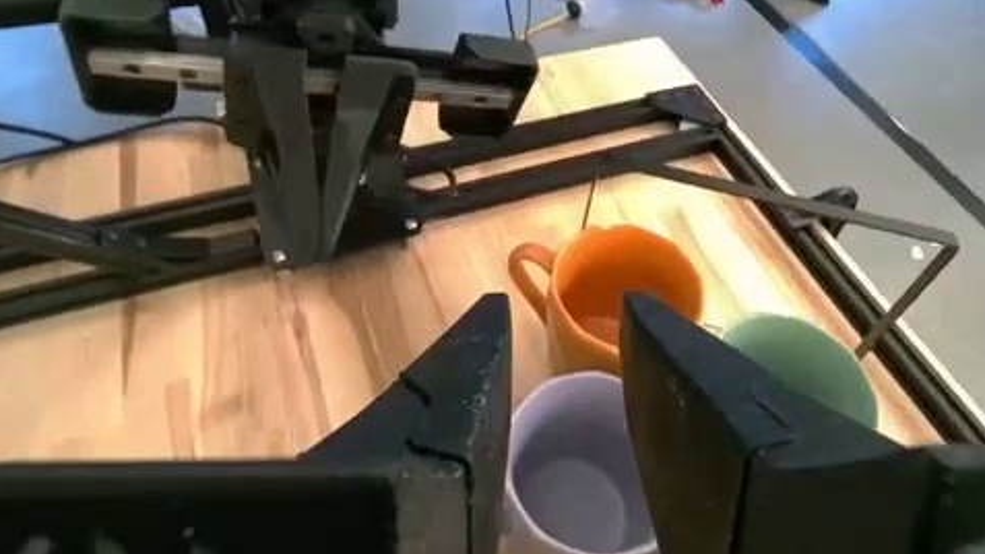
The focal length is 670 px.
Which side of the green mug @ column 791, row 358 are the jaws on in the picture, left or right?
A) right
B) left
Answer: B) left
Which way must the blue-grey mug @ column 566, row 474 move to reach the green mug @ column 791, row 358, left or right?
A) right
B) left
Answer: A) right
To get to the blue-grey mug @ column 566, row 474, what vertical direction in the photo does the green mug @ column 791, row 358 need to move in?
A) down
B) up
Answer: A) down
